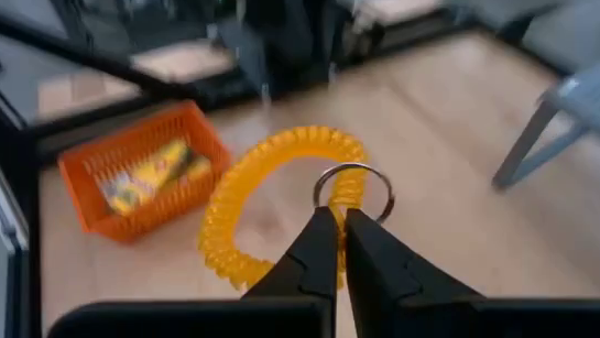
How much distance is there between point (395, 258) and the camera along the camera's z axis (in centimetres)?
7.2

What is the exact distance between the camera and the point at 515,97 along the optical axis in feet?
1.659

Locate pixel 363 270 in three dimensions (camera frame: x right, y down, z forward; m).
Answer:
(0.014, 0.022, 0.079)

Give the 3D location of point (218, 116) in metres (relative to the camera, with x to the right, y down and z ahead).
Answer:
(-0.112, -0.073, 0.497)

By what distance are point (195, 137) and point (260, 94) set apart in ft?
0.418

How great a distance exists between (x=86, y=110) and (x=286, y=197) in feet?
1.003

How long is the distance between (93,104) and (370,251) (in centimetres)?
53.8

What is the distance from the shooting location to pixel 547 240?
362 millimetres

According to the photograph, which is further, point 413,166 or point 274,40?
point 413,166

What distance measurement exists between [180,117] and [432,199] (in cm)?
30.8

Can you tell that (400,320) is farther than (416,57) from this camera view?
No

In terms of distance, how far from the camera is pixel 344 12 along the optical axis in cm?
30.9

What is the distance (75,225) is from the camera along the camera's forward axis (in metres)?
0.393

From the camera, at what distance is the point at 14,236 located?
37.5 cm

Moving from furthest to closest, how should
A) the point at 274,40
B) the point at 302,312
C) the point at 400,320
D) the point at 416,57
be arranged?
1. the point at 416,57
2. the point at 274,40
3. the point at 400,320
4. the point at 302,312

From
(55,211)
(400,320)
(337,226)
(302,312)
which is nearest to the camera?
(302,312)

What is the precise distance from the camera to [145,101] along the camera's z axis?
1.602 ft

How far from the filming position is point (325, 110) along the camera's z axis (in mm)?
498

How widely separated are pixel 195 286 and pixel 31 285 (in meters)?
0.160

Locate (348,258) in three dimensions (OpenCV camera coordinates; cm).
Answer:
(1.3, 2.3, 9.2)

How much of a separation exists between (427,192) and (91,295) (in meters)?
0.361

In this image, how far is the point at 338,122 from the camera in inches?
19.00

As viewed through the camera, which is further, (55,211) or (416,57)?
(416,57)
